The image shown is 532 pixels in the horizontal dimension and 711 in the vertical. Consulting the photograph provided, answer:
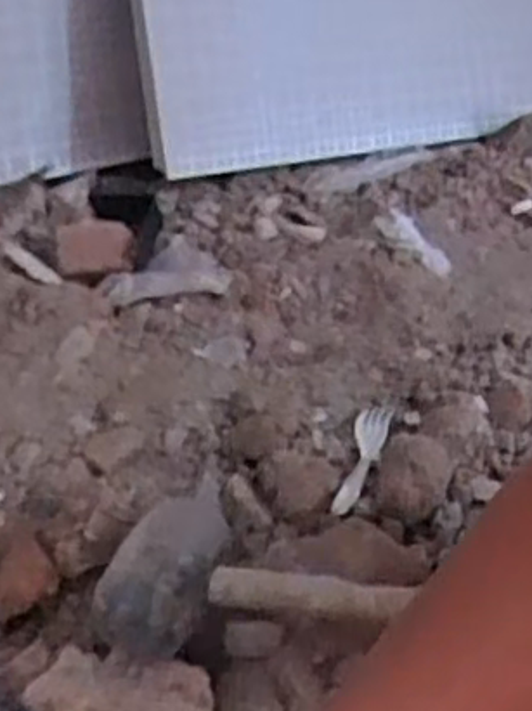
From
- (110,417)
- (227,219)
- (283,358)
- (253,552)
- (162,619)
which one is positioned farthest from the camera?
(227,219)

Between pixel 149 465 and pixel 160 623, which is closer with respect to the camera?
pixel 160 623

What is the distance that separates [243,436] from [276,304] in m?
0.181

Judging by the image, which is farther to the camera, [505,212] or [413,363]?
[505,212]

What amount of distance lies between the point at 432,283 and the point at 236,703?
44.4 centimetres

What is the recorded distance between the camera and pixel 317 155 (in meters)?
1.052

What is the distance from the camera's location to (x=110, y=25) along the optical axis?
1.043 m

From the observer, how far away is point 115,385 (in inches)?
32.35

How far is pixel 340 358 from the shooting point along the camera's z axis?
861 millimetres

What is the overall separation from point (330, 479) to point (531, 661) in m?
0.382

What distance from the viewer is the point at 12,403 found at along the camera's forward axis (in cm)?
79.2

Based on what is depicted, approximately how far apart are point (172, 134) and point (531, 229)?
352 millimetres

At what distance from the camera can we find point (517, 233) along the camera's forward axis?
987 mm

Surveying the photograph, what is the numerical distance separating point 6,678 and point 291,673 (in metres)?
0.158

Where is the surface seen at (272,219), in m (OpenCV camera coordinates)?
(0.007, -0.127, 0.977)

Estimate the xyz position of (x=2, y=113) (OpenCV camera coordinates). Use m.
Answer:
(-0.246, -0.225, 0.974)

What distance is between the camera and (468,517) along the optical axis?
695 mm

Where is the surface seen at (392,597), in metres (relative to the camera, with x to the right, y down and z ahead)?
(0.071, 0.134, 0.612)

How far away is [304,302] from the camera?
36.00 inches

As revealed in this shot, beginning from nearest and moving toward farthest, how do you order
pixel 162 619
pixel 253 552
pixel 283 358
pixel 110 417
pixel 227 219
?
pixel 162 619, pixel 253 552, pixel 110 417, pixel 283 358, pixel 227 219

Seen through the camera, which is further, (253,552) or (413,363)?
(413,363)

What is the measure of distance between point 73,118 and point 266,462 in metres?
0.463

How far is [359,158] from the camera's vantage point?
1069mm
